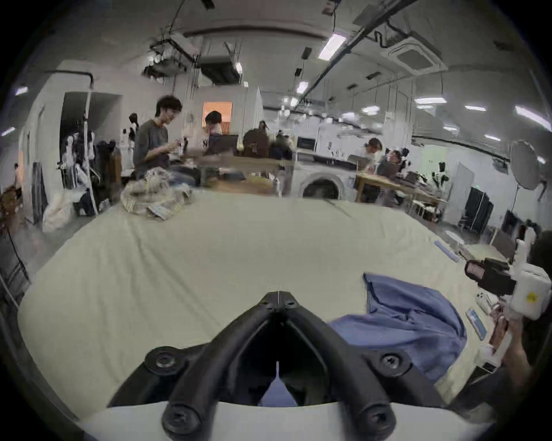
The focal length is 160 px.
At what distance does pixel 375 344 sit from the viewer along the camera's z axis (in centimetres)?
21.7

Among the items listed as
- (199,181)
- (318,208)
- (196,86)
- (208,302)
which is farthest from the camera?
(196,86)

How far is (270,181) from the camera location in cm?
188.5

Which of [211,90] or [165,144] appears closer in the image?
[165,144]

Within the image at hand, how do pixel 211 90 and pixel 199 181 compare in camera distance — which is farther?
pixel 211 90

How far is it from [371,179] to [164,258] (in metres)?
1.625

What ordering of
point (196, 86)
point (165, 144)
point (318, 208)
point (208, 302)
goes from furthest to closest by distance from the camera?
point (196, 86), point (165, 144), point (318, 208), point (208, 302)

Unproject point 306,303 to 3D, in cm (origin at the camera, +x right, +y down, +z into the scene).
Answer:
(6.7, 18.1, 32.7)

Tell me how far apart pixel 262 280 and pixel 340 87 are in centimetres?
859.7

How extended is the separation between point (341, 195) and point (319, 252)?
108.2cm

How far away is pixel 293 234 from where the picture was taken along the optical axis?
59.7 cm

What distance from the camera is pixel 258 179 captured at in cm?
194.3

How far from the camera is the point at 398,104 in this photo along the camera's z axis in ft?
13.404

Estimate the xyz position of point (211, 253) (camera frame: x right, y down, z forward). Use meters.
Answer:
(-0.182, 0.092, 0.433)

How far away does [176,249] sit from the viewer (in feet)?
1.365

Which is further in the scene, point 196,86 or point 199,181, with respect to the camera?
point 196,86

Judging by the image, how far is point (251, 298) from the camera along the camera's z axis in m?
0.321

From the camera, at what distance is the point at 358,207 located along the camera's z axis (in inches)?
39.44

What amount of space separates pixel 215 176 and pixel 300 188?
3.568ft

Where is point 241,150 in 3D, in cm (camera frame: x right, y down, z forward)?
(-28.1, -57.8, 123.6)

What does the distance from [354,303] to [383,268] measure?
0.211 m

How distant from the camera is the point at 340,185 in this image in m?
1.375

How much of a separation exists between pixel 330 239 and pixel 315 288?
0.880ft
